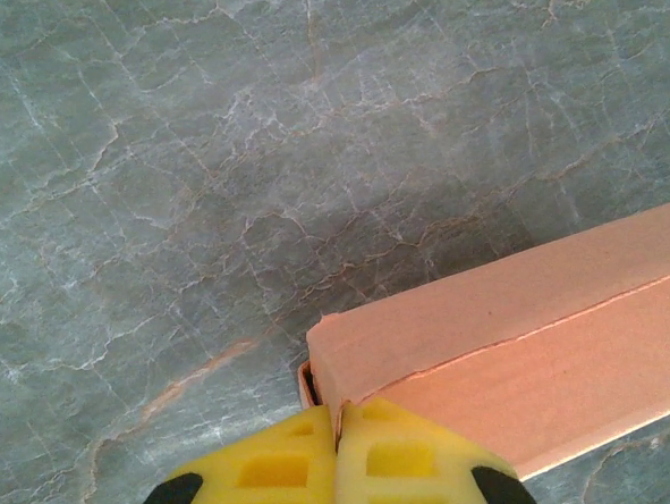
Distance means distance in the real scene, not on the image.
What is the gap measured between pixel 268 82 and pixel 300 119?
19mm

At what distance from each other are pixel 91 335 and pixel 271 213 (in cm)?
8.4

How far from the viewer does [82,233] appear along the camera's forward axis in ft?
0.538

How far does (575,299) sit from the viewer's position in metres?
0.121

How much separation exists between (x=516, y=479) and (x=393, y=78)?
0.519 feet

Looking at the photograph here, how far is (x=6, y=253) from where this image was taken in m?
0.159

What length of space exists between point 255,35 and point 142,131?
0.182 feet

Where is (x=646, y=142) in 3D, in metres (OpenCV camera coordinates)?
(0.150, -0.053, 0.214)

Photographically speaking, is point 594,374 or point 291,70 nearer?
point 594,374

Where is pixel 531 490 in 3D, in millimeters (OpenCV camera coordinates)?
(101, 123, 228)

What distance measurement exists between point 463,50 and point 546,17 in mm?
43

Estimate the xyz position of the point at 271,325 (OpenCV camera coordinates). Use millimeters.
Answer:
(-26, 30, 185)

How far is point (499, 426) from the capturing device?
0.104 meters

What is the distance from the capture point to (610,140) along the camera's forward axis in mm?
209

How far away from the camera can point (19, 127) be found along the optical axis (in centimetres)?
15.4

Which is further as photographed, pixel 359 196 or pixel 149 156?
pixel 359 196

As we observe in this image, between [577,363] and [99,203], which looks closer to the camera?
[577,363]

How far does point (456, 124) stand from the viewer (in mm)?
191

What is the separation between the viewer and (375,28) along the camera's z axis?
17.7cm

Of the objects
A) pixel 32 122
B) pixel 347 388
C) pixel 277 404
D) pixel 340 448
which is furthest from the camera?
pixel 277 404

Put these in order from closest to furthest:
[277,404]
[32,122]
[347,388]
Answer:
[347,388] → [32,122] → [277,404]

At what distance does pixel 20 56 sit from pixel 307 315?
139 millimetres

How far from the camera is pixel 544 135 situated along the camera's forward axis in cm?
20.1
